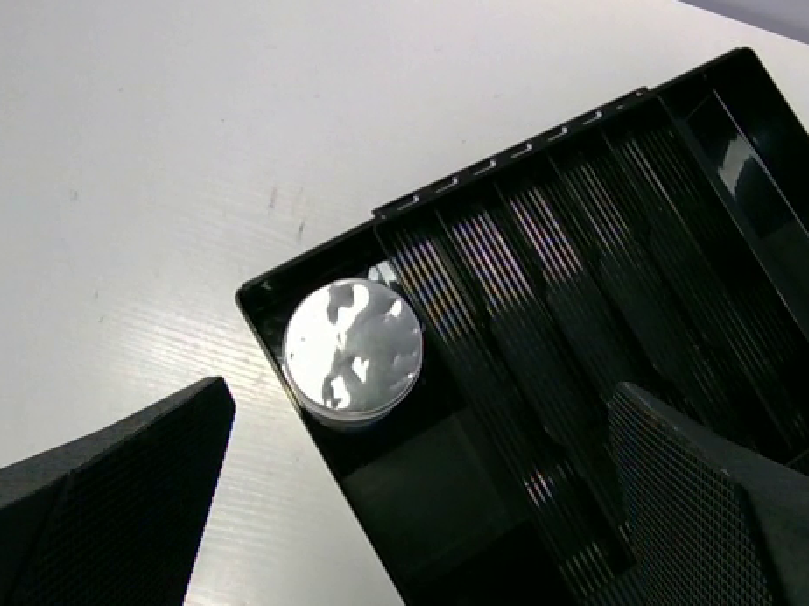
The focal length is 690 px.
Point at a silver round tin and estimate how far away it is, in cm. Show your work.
Pixel: (354, 335)
Opposite edges: (284, 352), (422, 352)
Size in the image = 422 − 284 = 138 px
Physical size ≈ 5.6 cm
Depth = focal length × physical size ÷ size in the image = 690 × 5.6 ÷ 138 = 28.0 cm
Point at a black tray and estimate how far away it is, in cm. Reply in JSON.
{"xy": [669, 242], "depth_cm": 47.1}
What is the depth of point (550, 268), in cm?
45.3
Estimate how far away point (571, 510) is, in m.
0.422
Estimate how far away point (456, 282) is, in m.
0.441
